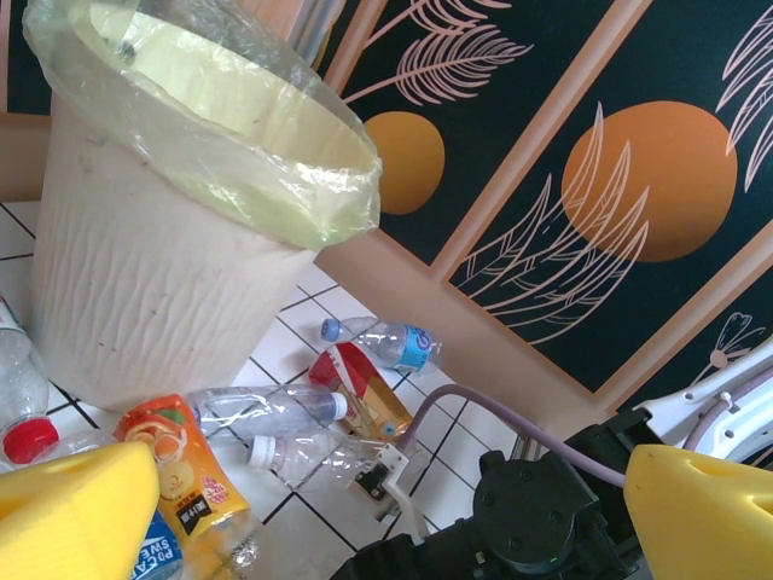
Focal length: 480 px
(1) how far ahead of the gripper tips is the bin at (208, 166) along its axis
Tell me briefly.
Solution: Something like 24.1cm.
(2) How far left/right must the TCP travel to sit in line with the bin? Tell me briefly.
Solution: 11.6cm left, more or less.
